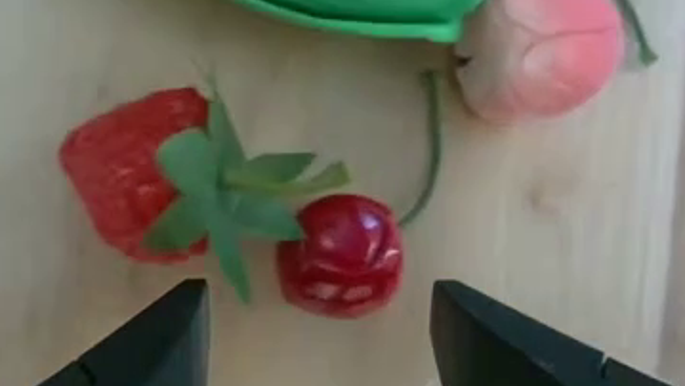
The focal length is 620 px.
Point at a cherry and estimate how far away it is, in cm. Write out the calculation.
Location: (340, 257)
Endpoints: (275, 257), (403, 257)
Size in the image = 403 - 275 = 128 px
Actual size ≈ 2.4 cm
Distance from the camera = focal length * actual size / size in the image = 620 * 2.4 / 128 = 11.6 cm
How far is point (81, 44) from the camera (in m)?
0.128
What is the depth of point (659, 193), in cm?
14.3
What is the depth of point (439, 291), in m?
0.104
